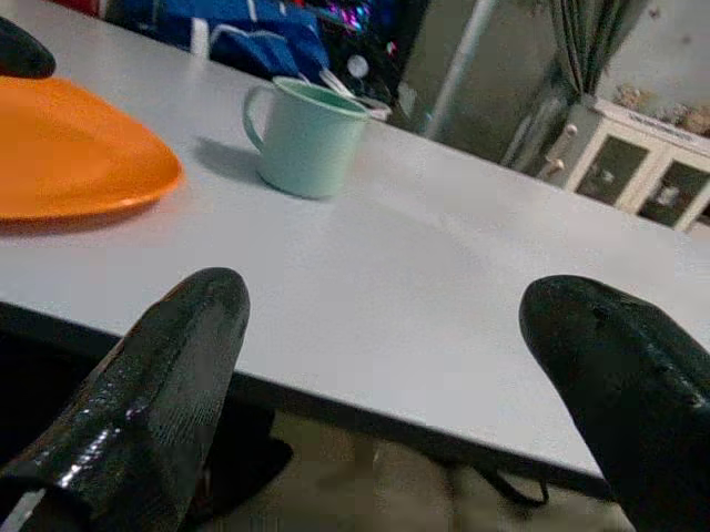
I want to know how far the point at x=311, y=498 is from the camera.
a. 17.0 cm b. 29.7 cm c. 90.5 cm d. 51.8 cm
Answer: c. 90.5 cm
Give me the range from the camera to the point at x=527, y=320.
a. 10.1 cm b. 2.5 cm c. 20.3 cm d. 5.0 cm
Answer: a. 10.1 cm
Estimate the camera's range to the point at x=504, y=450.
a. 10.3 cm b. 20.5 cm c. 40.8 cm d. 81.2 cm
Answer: b. 20.5 cm
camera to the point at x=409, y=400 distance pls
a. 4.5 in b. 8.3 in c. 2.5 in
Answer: b. 8.3 in
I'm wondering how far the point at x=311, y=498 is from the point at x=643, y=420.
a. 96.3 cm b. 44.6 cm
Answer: a. 96.3 cm
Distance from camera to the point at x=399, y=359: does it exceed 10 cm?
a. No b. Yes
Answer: b. Yes
